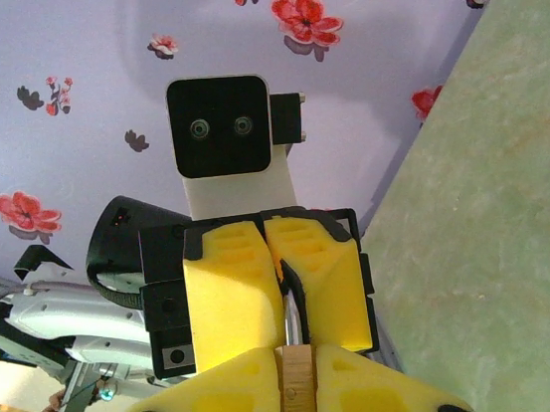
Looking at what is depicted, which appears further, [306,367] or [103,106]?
[103,106]

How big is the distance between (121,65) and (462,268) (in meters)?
0.58

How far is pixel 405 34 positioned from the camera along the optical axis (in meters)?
0.63

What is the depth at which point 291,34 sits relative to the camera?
0.63 m

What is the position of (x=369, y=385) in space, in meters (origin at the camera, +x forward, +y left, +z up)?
(0.070, -0.017, -0.033)

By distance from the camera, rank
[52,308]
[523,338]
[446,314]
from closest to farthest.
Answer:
[523,338]
[52,308]
[446,314]

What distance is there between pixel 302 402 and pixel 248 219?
96mm

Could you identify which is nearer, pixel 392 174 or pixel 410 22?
pixel 410 22

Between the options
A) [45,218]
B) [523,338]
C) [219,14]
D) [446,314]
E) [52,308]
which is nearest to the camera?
[523,338]

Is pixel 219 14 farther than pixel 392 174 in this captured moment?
No

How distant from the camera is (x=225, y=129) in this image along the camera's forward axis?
16.3 cm

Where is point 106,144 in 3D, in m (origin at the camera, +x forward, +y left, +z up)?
(0.679, 0.290, 0.105)

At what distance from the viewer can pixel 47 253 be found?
403 mm

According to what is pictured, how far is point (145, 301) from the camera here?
16.2 centimetres

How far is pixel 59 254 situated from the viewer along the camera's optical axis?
74.3 centimetres

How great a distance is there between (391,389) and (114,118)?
687 millimetres

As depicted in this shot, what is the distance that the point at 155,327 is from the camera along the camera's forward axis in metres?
0.16

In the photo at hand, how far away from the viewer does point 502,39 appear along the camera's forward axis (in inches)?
18.36

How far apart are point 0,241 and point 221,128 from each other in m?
0.77

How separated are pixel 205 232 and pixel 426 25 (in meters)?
0.64

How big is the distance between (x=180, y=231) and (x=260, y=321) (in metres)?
0.08

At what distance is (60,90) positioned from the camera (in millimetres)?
651

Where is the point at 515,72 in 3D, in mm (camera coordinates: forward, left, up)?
(417, -266, 148)
